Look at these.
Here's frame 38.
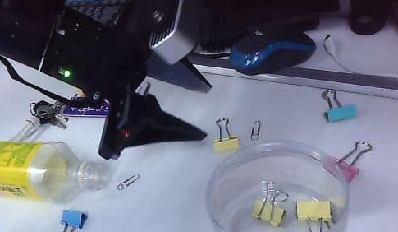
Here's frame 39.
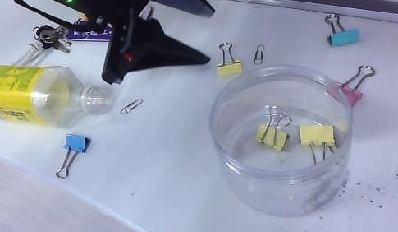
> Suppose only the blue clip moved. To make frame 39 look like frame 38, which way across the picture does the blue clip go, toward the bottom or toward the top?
Toward the bottom.
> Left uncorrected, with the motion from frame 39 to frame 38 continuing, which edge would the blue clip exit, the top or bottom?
Bottom.
